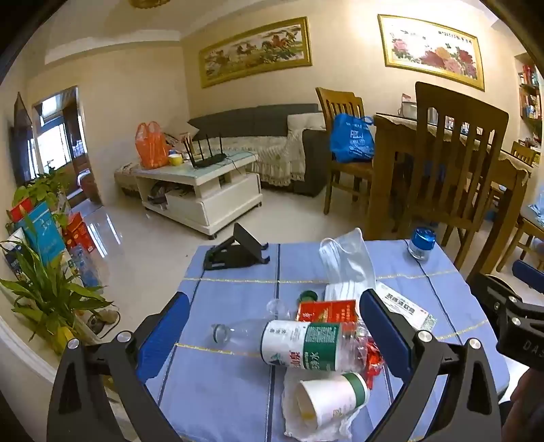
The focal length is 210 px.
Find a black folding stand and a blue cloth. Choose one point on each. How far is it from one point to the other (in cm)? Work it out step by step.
Black folding stand: pixel (227, 255), depth ~ 46.9 cm
Blue cloth: pixel (214, 396), depth ~ 21.9 cm
Difference across the image ~ 18.1 cm
Depth difference = 46.9 - 21.9 = 25.0 cm
Total distance = sqrt(difference across the image**2 + depth difference**2) = sqrt(18.1**2 + 25.0**2) = 30.9 cm
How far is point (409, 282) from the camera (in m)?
0.36
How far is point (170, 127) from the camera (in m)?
2.90
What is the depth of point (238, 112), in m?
2.45
